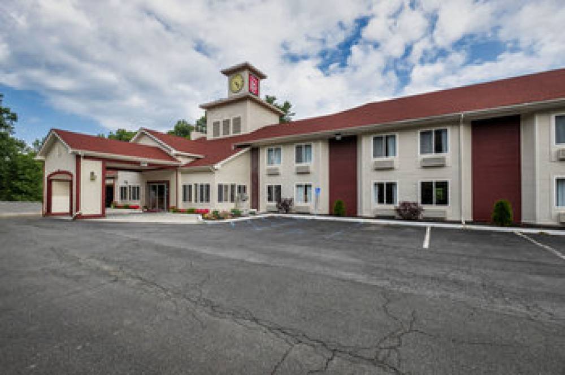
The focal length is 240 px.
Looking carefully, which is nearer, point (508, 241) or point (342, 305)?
point (342, 305)

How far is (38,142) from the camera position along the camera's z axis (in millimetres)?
61094

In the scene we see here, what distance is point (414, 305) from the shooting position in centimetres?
401

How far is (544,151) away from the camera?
40.4ft

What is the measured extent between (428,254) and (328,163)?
1184 centimetres

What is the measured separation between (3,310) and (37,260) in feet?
12.5

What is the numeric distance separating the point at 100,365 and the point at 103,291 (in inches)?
98.4

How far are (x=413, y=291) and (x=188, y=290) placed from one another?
425 cm

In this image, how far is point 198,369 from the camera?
2.49 meters

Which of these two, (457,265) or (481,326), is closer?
(481,326)

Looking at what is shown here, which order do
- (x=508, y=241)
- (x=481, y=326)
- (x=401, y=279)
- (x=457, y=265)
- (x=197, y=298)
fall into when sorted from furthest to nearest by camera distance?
(x=508, y=241)
(x=457, y=265)
(x=401, y=279)
(x=197, y=298)
(x=481, y=326)

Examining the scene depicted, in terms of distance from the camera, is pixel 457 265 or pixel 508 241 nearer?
pixel 457 265

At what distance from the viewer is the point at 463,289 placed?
4.72 m

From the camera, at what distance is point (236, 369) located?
8.18 ft

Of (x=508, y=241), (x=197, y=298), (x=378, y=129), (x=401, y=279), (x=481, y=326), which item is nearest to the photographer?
(x=481, y=326)

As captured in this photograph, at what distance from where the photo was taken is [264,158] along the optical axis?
21391mm

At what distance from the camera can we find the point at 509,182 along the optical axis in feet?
43.4

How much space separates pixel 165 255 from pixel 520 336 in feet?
25.1

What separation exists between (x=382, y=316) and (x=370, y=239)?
640 cm

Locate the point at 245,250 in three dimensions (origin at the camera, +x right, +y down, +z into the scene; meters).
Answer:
(-1.20, 2.04, 7.91)

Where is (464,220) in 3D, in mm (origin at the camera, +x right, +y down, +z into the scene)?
(10261, 1883, 13758)

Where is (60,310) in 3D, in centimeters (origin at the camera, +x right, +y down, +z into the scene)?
(-347, 193, 381)

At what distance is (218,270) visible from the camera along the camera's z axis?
18.9 ft
